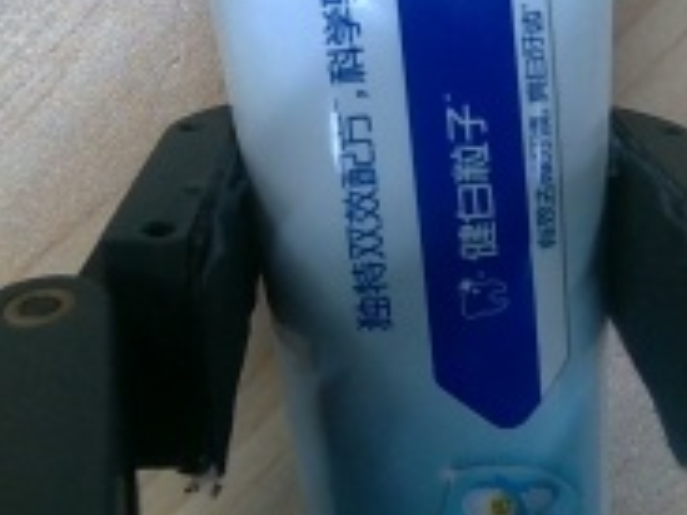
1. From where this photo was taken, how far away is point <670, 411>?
Roughly 0.079 m.
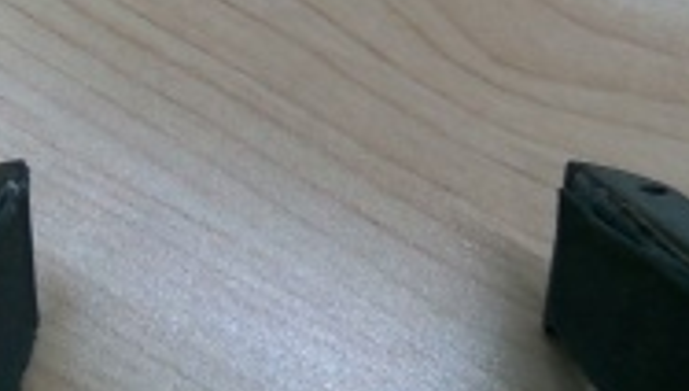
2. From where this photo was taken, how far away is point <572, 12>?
Roughly 0.138 m.
